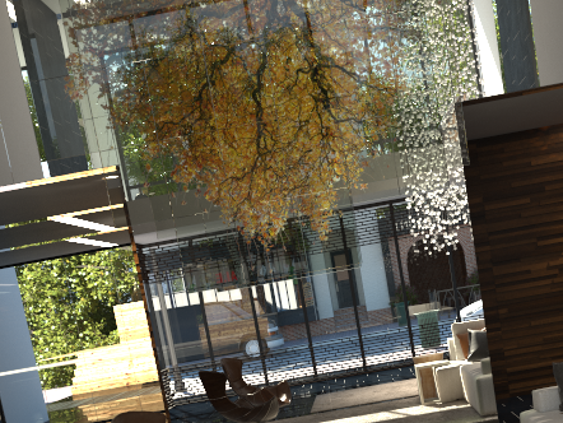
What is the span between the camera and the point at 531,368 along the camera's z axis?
12.2 m

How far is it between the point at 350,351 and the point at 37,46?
3.36 meters

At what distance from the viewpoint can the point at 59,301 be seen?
61.9 ft

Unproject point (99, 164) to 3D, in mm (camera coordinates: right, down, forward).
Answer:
(-1503, -351, 9690)

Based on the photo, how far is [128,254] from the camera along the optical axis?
742 inches

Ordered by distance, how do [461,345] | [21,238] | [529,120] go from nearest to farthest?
[461,345], [529,120], [21,238]

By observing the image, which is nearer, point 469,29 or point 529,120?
point 469,29

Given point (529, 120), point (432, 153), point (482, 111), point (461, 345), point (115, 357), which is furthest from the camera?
point (115, 357)

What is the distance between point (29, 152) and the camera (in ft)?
31.9

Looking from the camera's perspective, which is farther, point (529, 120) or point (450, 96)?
point (529, 120)

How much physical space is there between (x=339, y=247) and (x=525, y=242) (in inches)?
170

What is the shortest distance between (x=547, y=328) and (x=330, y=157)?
4.69 metres

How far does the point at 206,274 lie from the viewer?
28.4 feet

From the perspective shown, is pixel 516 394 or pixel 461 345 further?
pixel 516 394

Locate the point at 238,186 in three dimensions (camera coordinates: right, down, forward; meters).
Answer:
(-0.32, -0.17, 8.67)

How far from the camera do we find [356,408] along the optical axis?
9414mm

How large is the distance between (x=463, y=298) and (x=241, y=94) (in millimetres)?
2476

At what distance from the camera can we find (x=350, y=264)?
338 inches

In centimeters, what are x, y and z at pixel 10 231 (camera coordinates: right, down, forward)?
(-316, 26, 1346)

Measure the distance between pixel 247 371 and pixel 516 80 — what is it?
322 cm

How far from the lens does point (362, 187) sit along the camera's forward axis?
31.3 feet

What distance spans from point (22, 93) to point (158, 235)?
1.56 m

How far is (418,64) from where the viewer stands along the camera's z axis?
8.64m
